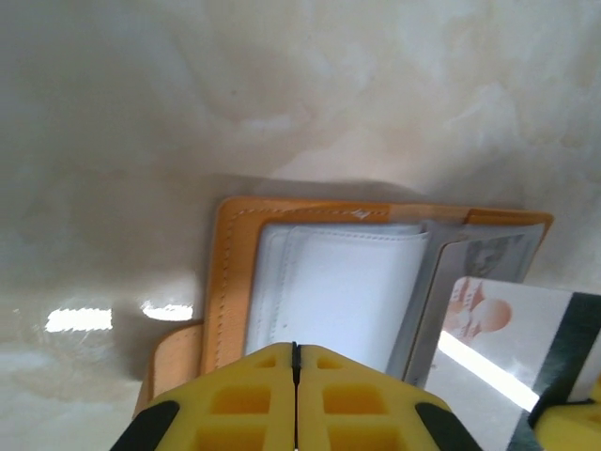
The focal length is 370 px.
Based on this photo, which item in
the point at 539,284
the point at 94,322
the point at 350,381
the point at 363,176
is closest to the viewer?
the point at 350,381

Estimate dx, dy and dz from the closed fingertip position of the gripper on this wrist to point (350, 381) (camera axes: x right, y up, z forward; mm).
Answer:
(10, 5, -23)

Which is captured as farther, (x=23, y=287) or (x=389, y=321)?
(x=389, y=321)

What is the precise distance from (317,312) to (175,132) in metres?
0.067

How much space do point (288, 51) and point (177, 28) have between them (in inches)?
1.09

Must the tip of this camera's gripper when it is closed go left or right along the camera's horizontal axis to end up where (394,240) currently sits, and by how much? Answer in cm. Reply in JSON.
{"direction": "right", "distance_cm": 3.1}

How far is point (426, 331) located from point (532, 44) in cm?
11.2

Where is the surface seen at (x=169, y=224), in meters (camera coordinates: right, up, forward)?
(-0.033, 0.001, 0.097)

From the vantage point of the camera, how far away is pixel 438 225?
0.135m

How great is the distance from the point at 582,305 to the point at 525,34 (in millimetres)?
95

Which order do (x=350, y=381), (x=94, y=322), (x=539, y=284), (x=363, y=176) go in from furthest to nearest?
(x=539, y=284) → (x=363, y=176) → (x=94, y=322) → (x=350, y=381)

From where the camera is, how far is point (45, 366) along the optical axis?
0.096 m

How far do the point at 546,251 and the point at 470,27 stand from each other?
136 mm

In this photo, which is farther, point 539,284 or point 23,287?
point 539,284

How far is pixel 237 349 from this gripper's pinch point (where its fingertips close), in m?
0.026

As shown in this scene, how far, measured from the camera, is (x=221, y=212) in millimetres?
99

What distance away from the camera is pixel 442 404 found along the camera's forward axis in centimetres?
6.3

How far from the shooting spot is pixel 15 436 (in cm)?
9.9

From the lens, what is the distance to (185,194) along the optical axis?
9.6cm

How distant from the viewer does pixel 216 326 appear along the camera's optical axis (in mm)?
108

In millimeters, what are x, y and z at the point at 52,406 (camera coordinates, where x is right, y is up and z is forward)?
(-67, -49, 101)

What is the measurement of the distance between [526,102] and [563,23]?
0.029 metres

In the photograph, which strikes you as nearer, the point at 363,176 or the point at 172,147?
the point at 172,147

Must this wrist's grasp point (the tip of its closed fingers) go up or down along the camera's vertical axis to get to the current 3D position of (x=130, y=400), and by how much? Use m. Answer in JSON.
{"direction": "down", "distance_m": 0.018}

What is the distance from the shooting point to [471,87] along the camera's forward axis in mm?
127

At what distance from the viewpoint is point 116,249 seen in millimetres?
93

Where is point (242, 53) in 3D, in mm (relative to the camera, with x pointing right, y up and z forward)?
(-12, 42, 89)
